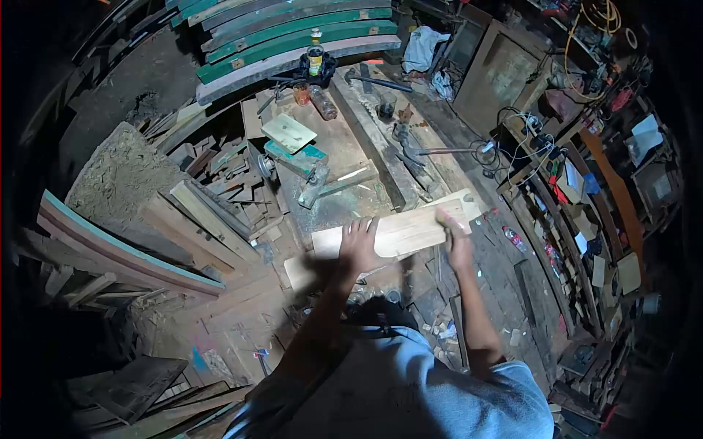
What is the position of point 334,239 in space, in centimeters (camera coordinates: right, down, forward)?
(-5.9, 6.0, 60.9)

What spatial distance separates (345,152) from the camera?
763 mm

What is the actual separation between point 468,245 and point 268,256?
116.2 centimetres

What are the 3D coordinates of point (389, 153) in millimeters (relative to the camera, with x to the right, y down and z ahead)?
(97, -186, 635)

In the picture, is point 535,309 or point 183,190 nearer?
point 183,190

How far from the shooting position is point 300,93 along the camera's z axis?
800 millimetres

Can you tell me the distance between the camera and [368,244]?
57.4cm

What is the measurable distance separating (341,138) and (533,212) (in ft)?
5.881

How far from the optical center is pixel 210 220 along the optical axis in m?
0.909

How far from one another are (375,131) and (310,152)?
21.7 cm

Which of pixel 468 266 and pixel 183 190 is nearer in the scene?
pixel 468 266

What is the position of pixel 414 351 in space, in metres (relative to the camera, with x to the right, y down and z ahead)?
(0.116, 0.268, 0.383)

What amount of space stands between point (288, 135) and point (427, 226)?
0.529 m

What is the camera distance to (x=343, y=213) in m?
0.687

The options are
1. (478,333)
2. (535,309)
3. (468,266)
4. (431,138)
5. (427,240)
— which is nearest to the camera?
(478,333)

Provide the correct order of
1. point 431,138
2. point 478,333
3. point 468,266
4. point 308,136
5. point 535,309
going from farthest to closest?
point 535,309 → point 431,138 → point 308,136 → point 468,266 → point 478,333

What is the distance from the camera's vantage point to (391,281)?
4.575 ft

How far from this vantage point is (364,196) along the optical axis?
0.708 meters

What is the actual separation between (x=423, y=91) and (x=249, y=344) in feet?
8.517

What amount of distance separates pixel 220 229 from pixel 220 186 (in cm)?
22.9

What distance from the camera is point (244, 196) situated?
3.903 feet

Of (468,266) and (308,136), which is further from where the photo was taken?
(308,136)

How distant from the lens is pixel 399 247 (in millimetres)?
609
